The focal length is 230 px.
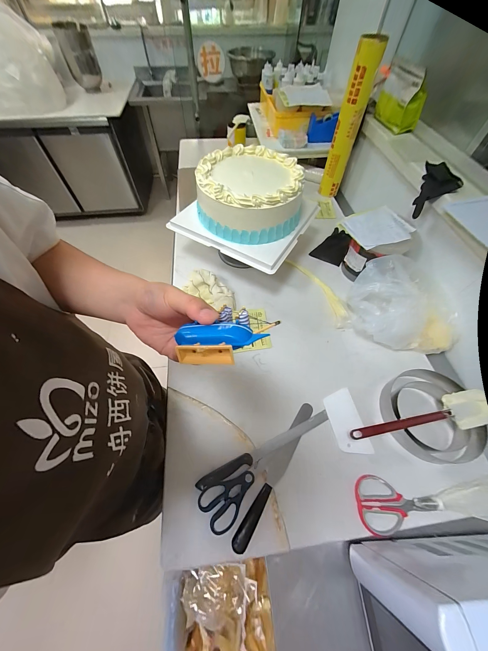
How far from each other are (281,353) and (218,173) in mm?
552

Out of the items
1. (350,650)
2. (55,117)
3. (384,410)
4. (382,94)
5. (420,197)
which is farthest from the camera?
(55,117)

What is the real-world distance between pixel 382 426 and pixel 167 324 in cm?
50.5

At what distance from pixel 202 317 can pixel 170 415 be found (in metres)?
0.440

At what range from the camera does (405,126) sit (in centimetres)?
78.4

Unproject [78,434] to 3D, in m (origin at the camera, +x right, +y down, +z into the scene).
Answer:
(-0.178, 0.117, 0.252)

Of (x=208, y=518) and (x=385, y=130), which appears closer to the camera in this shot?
(x=208, y=518)

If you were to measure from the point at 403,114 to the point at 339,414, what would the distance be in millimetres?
957

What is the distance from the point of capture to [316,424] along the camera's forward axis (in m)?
0.558

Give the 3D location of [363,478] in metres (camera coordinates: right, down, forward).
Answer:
(0.255, 0.326, 0.497)

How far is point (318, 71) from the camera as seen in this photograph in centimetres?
104.6

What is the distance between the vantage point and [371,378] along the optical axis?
24.62 inches

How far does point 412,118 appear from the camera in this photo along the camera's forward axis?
2.490 ft

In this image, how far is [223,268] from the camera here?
841 mm

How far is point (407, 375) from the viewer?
23.93 inches

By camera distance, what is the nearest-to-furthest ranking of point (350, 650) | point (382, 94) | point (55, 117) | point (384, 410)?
point (350, 650) → point (384, 410) → point (382, 94) → point (55, 117)

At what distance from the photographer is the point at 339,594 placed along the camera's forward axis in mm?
422

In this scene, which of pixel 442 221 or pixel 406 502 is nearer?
pixel 406 502

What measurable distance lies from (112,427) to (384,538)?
551mm

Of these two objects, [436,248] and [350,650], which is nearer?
[350,650]

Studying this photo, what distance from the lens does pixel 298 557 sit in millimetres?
452

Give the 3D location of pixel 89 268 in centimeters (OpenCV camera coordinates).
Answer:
(-20.7, -7.7, 31.4)

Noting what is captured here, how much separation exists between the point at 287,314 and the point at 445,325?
0.415 m
